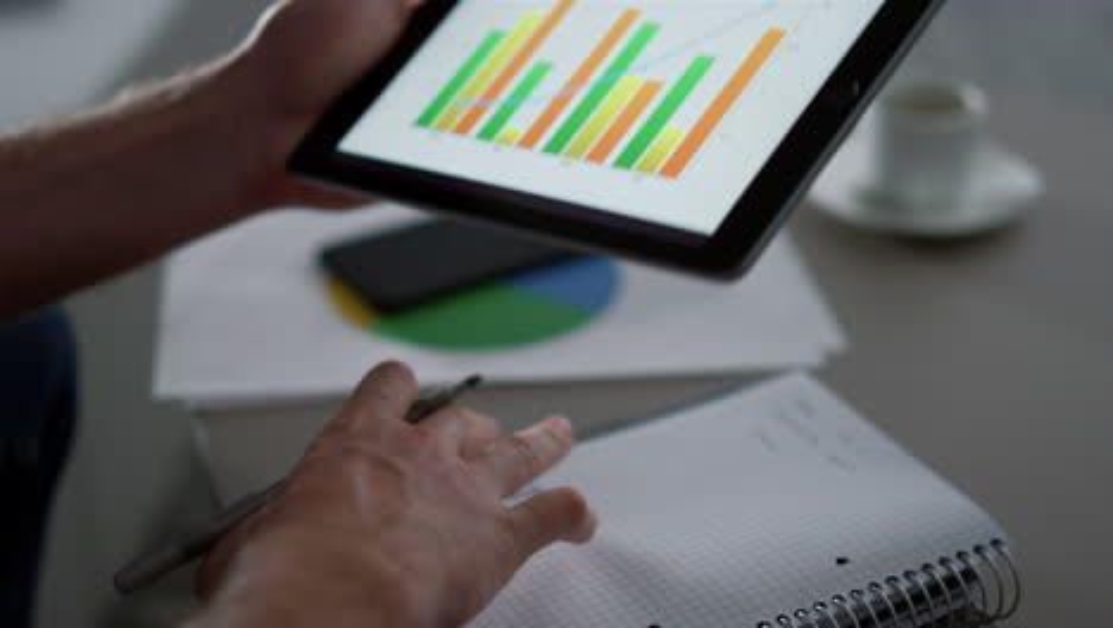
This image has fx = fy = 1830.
In this image, is the white coffee cup over 57 inches away from the camera? True or false?
Answer:
false
does the camera sit more than 50 inches from the stack of documents near (322, 353)
True or false?
Answer:
false
What's the range from the camera to the silver pen? Measure in inches.
Answer:
26.9 inches
Estimate how far from the lens the black smartphone is. Measure in inches.
Answer:
34.9 inches
From the camera, how far is the point at (845, 486)? Measure in inches.
Answer:
27.6 inches
What distance separates the stack of documents near (322, 353) from the white coffee cup near (928, 143)? Measure in inches.
Answer:
12.3 inches
Tell me how far it is between the black smartphone near (431, 260) and the silver pen near (246, 510). Measure in inches.
Answer:
9.2 inches
What's the straight distance from the point at (524, 96) over to the point at (743, 101)? Measure in inches.
Answer:
4.1 inches
